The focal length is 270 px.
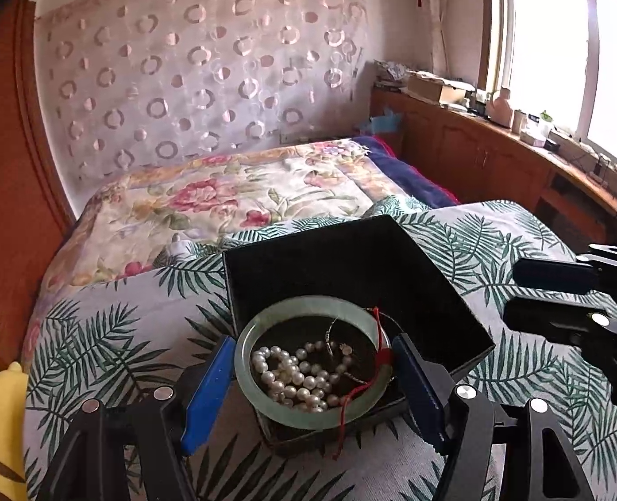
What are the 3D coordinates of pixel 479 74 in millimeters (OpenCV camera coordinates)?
(1149, -1234, 1298)

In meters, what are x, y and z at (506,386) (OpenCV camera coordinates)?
(0.149, 0.099, 0.145)

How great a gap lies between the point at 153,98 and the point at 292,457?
1988mm

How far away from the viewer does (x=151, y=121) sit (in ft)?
4.857

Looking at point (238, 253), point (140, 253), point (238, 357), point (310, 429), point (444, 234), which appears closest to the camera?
point (310, 429)

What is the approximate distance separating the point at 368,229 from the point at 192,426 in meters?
0.174

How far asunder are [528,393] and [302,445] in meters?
0.177

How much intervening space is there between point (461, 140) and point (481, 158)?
0.167 meters

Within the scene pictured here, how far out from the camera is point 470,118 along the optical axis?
1.176 meters

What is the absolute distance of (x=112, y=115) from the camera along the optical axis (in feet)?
4.332

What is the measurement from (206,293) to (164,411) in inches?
6.68

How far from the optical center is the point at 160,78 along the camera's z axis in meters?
1.325

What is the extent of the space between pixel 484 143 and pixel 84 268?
5.765 feet

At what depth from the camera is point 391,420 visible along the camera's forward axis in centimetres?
14.0

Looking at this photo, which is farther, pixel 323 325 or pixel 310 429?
pixel 323 325

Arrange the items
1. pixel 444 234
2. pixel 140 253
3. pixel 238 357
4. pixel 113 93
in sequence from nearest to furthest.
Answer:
pixel 238 357 < pixel 444 234 < pixel 140 253 < pixel 113 93

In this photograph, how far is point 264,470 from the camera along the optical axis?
0.119 meters

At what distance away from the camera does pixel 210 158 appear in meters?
1.197

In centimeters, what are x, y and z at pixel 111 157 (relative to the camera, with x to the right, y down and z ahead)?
(-140.2, -69.1, 148.4)

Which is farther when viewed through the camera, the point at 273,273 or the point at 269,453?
the point at 273,273

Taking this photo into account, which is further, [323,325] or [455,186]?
[455,186]

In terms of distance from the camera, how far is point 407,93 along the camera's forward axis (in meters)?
1.577

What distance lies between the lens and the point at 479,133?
113.7 cm
